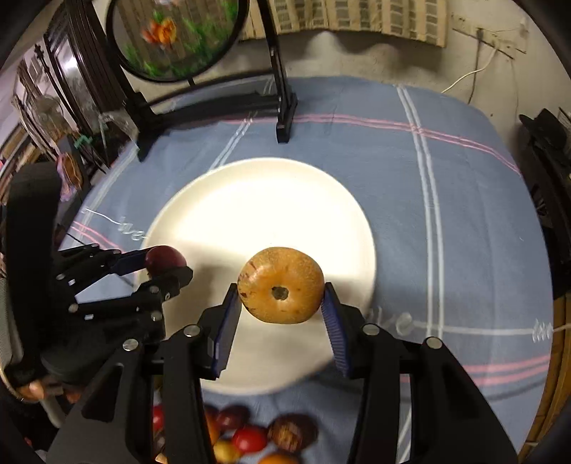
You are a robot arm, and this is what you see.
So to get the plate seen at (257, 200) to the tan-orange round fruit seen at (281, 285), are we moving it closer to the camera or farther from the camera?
closer

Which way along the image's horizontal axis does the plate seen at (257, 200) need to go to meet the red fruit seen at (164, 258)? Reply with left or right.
left

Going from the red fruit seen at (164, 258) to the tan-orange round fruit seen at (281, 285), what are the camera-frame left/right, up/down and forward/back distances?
right by 3.8in, down by 0.2in, back by 2.3in

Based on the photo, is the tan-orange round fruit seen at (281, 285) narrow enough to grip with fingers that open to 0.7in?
no

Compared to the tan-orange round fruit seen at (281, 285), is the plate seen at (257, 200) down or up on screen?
up

